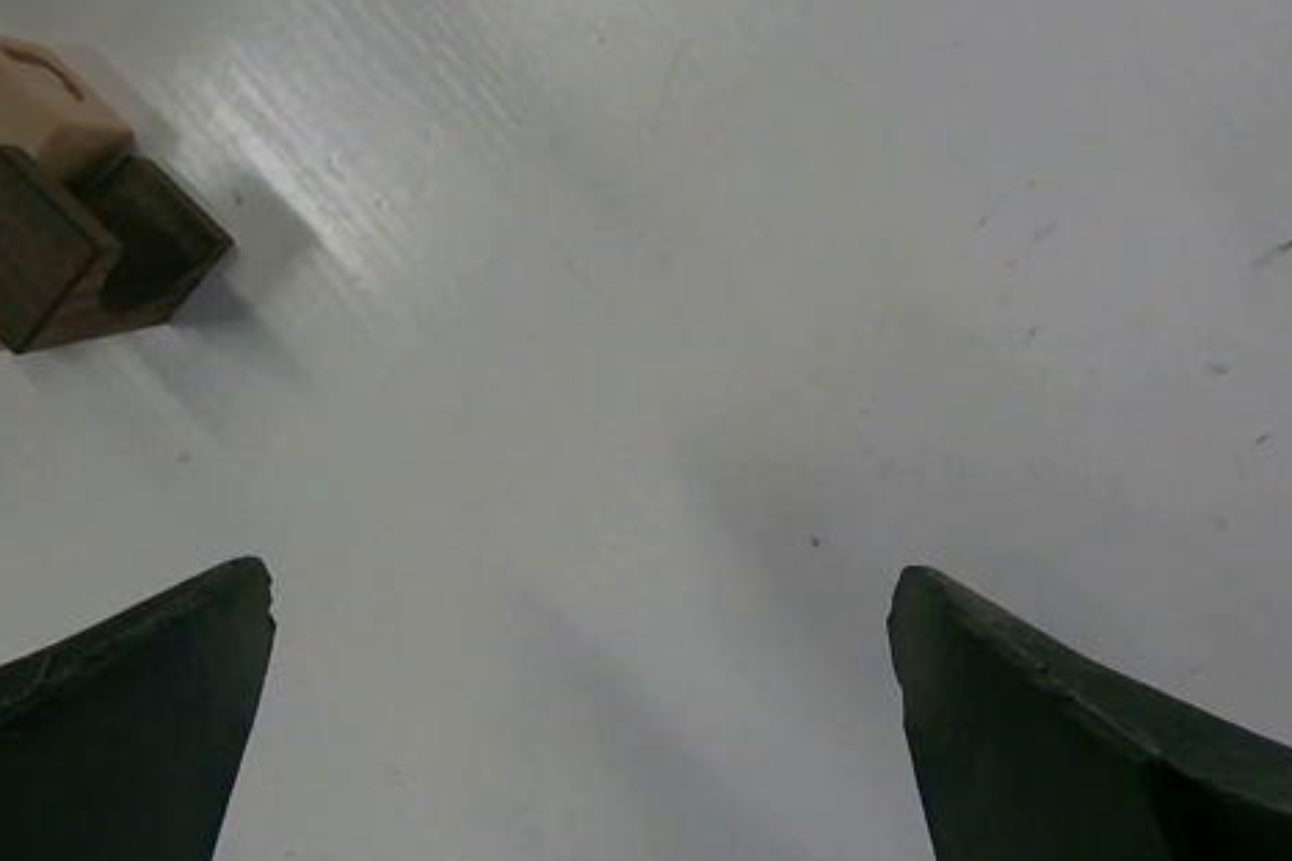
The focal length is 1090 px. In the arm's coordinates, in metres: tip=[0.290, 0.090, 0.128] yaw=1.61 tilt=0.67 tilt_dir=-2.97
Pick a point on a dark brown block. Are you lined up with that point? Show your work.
Dark brown block: at (51, 266)
Spot straight below the gripper: (649, 428)
Error right in the image ≈ -0.113 m
Error up in the image ≈ 0.040 m
Image right, in the arm's axes = (cos(yaw), sin(yaw)) = (cos(1.61), sin(1.61)) = (-0.039, 0.999)
Image up, in the arm's axes = (-sin(yaw), cos(yaw)) = (-0.999, -0.039)
Move = error right × image right + error up × image up = -0.113 × (-0.039, 0.999) + 0.040 × (-0.999, -0.039) = (-0.036, -0.114) m
New position = tip + move = (0.290, 0.090) + (-0.036, -0.114) = (0.254, -0.024) m
Length of the move = √((-0.036)² + (-0.114)²) = 0.120 m
Lined up (within 0.02 m)? 0.120 ≥ 0.02, so no
